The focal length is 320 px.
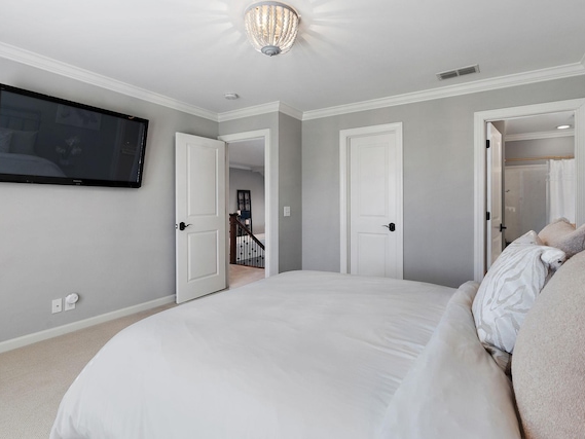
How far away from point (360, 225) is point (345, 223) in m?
0.18

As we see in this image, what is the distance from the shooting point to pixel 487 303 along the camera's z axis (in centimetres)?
110

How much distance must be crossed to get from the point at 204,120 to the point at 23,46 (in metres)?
1.87

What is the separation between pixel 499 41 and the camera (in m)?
2.37

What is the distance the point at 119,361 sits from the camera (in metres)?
1.22

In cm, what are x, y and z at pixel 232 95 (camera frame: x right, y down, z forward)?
(-65, -135, 353)

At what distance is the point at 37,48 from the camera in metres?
2.60

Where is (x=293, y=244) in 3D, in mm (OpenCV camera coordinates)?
(17, 316, 4138)

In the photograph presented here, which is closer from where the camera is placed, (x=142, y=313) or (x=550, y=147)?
(x=142, y=313)

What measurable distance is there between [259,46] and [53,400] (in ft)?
8.31

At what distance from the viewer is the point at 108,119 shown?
3.10 meters

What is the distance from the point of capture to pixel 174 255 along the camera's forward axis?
12.8 feet

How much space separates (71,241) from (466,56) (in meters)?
3.79

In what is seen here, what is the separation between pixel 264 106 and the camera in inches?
153

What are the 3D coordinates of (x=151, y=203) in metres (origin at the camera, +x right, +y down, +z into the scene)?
(-1.56, -0.18, 3.64)

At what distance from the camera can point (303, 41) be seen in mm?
2391

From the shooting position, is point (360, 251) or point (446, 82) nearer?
point (446, 82)

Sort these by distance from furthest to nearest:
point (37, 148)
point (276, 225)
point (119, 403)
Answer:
point (276, 225) > point (37, 148) > point (119, 403)

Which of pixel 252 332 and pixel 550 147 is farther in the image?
pixel 550 147

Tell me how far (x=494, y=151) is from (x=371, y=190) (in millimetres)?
1334

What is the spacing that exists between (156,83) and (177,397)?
3.12 m

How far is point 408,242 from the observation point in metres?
3.61

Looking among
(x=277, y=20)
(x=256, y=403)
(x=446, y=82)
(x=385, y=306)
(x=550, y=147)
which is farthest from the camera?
(x=550, y=147)
